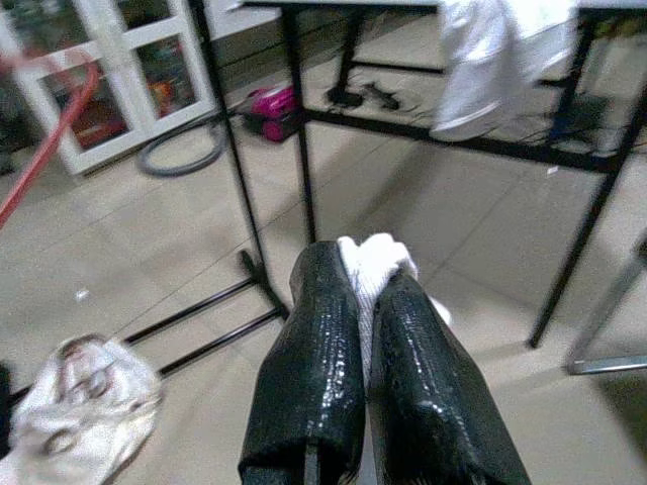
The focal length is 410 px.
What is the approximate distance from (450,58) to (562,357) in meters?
0.665

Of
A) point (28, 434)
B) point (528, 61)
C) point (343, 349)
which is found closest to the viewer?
point (343, 349)

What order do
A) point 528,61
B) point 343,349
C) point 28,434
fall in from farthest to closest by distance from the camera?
point 28,434, point 528,61, point 343,349

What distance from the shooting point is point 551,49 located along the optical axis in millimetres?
509

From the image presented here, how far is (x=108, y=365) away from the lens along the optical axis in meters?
0.897

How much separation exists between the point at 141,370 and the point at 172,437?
0.572 ft

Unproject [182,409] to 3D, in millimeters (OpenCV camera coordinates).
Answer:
(-303, 367, 875)

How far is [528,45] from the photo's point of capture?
1.695 ft

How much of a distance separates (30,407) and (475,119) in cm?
103.9

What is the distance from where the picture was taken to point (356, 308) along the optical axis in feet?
0.243

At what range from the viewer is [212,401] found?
88.1 cm

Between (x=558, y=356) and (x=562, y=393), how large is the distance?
82 mm

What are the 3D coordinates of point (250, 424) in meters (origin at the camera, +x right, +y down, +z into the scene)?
(-0.012, 0.030, 0.065)

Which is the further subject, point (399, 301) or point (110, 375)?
point (110, 375)

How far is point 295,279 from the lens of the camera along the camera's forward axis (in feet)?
0.291

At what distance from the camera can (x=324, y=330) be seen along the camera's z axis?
0.064 m

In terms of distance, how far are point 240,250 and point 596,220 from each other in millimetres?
864

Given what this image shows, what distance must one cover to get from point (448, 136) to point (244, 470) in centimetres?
62.7

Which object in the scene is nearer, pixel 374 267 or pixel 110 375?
pixel 374 267

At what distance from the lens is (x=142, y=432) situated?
82.2 cm

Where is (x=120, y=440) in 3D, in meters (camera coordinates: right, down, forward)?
(-0.394, 0.392, 0.793)

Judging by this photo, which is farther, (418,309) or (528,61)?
(528,61)

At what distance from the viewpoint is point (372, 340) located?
71mm
